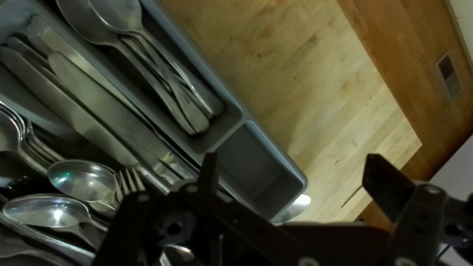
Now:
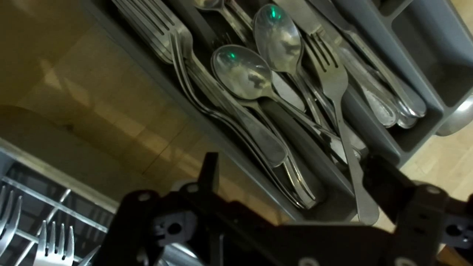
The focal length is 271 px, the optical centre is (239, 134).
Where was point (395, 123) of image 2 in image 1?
hidden
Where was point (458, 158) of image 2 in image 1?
hidden
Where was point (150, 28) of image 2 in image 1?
out of view
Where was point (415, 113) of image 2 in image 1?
hidden
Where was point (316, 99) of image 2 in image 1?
hidden
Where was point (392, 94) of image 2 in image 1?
hidden
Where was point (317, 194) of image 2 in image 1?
out of view
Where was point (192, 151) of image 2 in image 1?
out of view
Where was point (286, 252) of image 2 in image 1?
on the gripper
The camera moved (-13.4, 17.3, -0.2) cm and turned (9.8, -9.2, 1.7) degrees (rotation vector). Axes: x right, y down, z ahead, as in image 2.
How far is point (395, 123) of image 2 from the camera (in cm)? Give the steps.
Match in image 1: hidden, so can't triangulate
Estimated depth ≈ 28.3 cm
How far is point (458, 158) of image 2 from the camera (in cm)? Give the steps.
Match in image 1: hidden, so can't triangulate
Estimated depth ≈ 33.9 cm
